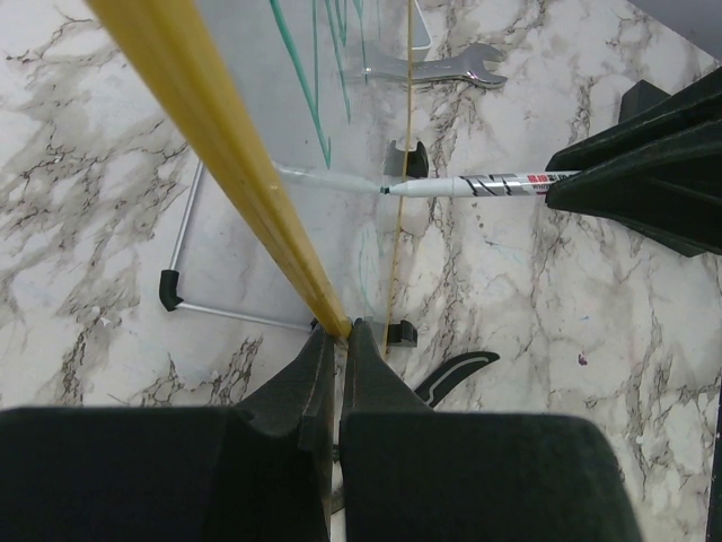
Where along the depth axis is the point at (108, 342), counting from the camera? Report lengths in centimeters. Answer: The depth is 27.1 centimeters.
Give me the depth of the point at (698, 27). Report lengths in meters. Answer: 0.545 meters or so.
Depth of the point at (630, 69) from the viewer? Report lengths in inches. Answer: Around 19.2 inches.
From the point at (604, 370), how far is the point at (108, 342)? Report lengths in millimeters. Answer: ~369 millimeters
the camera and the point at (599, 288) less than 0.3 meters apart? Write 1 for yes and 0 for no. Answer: 0
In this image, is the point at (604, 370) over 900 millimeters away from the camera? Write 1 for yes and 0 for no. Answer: 0
